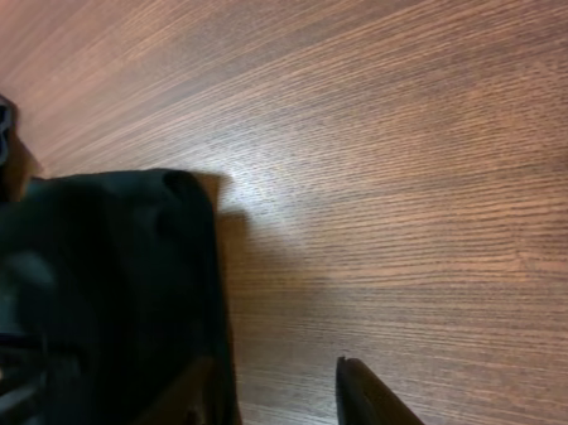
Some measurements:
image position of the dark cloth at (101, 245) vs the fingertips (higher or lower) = Higher
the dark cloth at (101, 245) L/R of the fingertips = Left
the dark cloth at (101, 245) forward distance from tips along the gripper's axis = 8.5 inches
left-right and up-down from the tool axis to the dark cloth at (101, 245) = 5.6 inches left, 3.1 inches down
